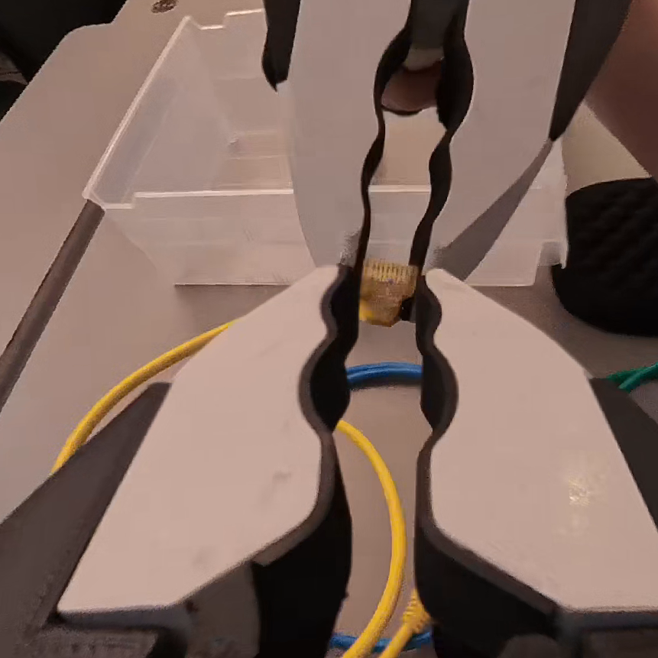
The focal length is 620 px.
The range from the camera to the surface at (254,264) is 44 cm.
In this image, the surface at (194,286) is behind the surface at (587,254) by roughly 9 cm.
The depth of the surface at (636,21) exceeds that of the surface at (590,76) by 12 cm.
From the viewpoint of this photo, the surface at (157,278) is 49 cm away.
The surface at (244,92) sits 54 cm from the camera.
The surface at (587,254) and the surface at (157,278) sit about 31 cm from each other.
